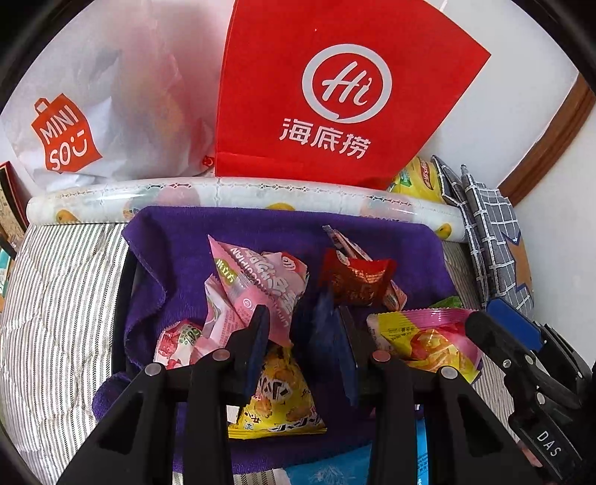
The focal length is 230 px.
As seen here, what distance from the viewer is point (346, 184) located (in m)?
0.27

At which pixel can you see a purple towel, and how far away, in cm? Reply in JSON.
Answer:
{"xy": [178, 261], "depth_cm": 18.7}

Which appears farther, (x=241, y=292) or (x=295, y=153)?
(x=295, y=153)

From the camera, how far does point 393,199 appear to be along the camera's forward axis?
25.4cm

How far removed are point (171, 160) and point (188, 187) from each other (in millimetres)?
58

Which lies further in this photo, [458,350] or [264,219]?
[264,219]

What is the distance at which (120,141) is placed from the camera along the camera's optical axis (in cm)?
14.0

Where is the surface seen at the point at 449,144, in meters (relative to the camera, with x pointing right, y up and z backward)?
(0.286, 0.212, -0.344)

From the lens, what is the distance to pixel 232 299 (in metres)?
0.14

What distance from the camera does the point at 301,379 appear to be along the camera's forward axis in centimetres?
11.8

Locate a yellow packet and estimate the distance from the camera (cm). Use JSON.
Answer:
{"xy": [279, 402], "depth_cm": 10.7}

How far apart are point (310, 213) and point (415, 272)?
148mm

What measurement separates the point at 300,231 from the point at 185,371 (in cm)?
17.6

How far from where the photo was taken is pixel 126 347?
116mm

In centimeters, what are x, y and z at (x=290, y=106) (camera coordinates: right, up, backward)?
(-1.2, 13.7, -18.3)

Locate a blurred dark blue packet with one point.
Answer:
(328, 335)

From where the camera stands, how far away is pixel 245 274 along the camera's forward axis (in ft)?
0.43

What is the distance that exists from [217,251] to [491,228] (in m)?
0.37

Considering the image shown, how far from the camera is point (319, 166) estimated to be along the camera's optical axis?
0.25 meters

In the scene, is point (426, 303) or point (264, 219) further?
point (426, 303)
